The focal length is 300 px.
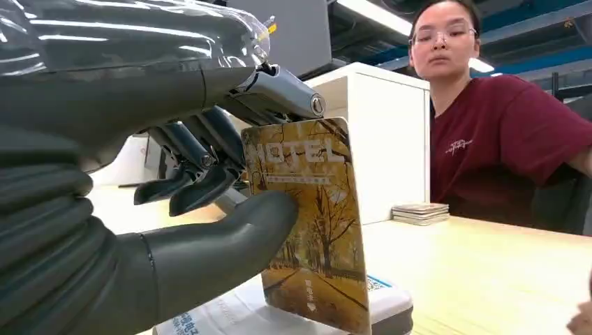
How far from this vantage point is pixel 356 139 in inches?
18.25

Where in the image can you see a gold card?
[311,223]

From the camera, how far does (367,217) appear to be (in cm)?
47.5
